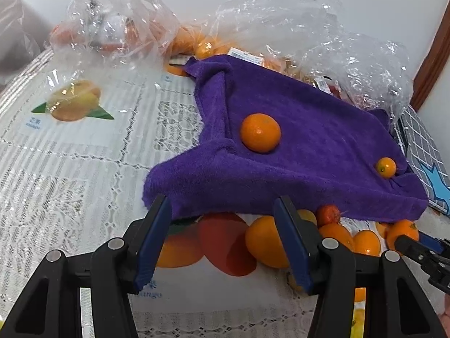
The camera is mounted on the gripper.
Operator: If a laser pointer held at the smooth oval orange fruit at (259, 129) put its dot on the smaller orange fruit at (386, 165), in which direction across the image was it shining, left or right?
[A] left [B] right
Robot: B
Operator: Does nudging the smaller orange fruit at (386, 165) on its right side, as the camera sees it, move it farther or closer, relative to the smooth oval orange fruit at (259, 129)?
[A] closer [B] farther
Robot: A
